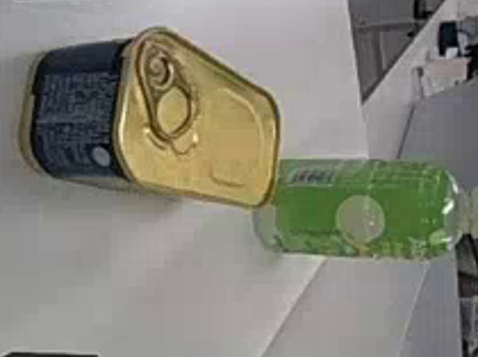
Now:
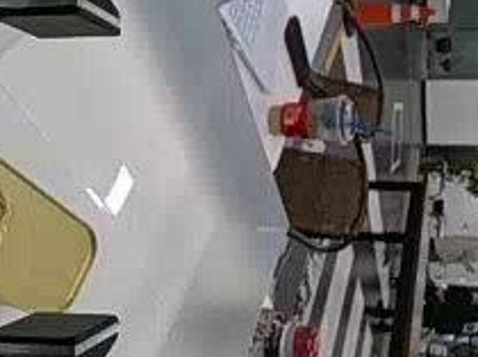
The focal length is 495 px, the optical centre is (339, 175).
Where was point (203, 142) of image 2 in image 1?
[411, 349]
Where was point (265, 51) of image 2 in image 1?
hidden
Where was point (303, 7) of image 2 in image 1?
hidden
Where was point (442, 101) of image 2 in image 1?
out of view
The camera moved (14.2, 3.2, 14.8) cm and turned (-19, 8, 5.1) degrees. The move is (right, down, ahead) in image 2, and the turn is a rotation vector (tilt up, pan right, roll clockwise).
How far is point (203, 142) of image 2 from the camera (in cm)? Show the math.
Same point in image 1: (411, 349)
Lens distortion: small
Corrected for the turn = (411, 349) rotated by (19, -8, -5.1) degrees = (346, 174)
Parallax in x = 346 − 203 = 143 px
Pixels from centre = 346 − 339 = 7 px
Depth = (focal length × move right − pixels from centre × move ahead) / parallax = (495 × 14.2 − 7 × 14.8) / 143 = (7029 − 103.6) / 143 = 6925.4 / 143 = 48.4 cm
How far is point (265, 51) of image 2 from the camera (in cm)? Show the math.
Same point in image 1: hidden, so can't triangulate
Depth by eye ≈ 94.8 cm
